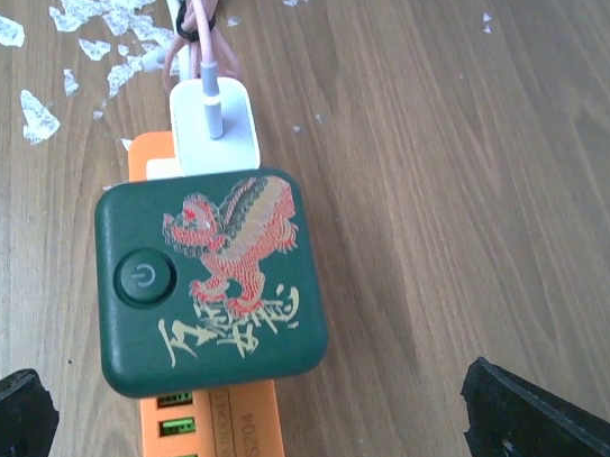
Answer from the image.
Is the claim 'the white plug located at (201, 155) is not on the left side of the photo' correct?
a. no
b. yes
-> a.
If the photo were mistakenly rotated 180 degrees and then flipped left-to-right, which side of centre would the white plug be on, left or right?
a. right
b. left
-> b.
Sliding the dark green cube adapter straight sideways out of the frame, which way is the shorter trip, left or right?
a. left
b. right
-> a.
